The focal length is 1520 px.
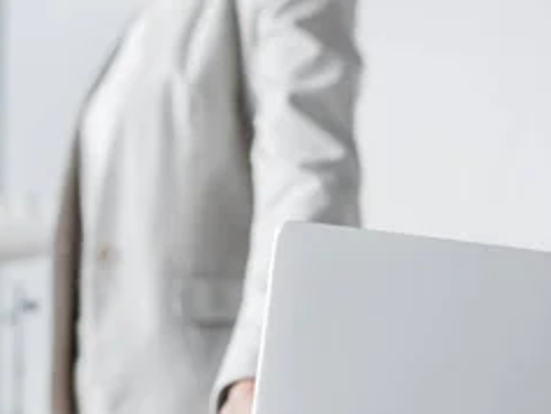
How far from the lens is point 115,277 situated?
1825 millimetres

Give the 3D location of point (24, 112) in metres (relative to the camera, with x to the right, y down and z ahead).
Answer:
(-0.48, -0.18, 2.92)

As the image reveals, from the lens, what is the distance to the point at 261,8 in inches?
70.1

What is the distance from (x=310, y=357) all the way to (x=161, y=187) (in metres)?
1.13

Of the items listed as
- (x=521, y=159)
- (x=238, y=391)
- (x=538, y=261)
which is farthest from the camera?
(x=521, y=159)

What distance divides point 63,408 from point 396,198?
102 centimetres

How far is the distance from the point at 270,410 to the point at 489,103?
2.08 m

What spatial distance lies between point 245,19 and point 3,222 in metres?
0.66

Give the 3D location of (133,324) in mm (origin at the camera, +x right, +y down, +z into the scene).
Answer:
(-167, 138, 1783)

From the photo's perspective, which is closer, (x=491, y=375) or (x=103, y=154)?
(x=491, y=375)

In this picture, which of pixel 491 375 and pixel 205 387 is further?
pixel 205 387

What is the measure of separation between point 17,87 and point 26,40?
3.8 inches

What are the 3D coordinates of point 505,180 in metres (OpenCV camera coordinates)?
(0.40, -0.05, 2.66)

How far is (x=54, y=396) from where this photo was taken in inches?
73.4

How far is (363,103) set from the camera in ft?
9.11

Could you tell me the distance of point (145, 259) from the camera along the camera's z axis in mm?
1790

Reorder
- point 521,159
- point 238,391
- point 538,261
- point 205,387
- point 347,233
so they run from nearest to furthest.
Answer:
1. point 347,233
2. point 538,261
3. point 238,391
4. point 205,387
5. point 521,159

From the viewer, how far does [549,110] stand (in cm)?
265

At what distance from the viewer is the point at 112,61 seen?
6.50ft

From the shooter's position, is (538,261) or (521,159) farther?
(521,159)

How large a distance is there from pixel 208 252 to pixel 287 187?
25 cm

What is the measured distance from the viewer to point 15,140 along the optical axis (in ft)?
9.56

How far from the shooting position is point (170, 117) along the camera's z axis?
1820 millimetres
